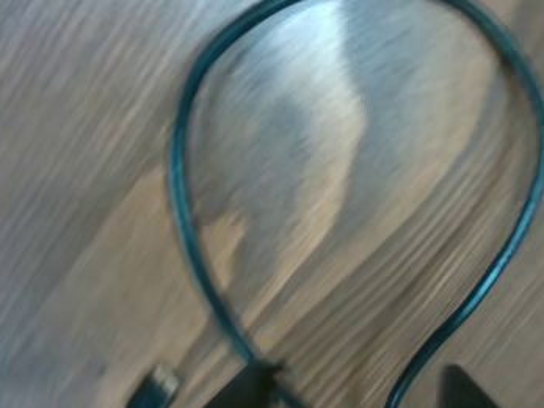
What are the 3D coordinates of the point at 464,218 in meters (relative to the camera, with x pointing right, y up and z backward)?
(0.090, -0.007, -0.226)

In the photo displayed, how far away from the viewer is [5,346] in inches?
8.37

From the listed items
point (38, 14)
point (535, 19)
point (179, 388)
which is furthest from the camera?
point (179, 388)

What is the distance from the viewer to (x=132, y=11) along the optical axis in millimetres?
184

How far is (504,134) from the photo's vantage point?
0.216 m

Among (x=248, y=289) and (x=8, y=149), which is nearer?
(x=8, y=149)

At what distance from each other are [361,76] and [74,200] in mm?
117

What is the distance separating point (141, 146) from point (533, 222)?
0.590 ft

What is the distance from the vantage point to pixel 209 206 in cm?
20.7

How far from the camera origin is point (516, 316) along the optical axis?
0.813 feet

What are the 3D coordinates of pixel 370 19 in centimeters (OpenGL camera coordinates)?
(3.8, 7.1, -19.4)

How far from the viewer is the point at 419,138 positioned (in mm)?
211

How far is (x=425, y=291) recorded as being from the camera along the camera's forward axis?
23.5cm

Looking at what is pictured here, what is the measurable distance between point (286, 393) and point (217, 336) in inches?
1.79

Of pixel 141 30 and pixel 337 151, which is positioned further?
pixel 337 151

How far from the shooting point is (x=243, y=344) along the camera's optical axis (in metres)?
0.222

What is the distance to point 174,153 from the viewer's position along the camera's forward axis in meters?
0.199

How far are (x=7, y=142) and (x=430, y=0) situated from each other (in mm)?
163

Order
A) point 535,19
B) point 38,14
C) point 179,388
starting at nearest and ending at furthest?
point 38,14, point 535,19, point 179,388

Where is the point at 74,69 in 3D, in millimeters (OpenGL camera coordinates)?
(-66, 46, -187)

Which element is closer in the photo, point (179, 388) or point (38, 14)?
point (38, 14)

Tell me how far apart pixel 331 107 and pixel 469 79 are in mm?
62

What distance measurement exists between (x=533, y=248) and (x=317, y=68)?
141 mm
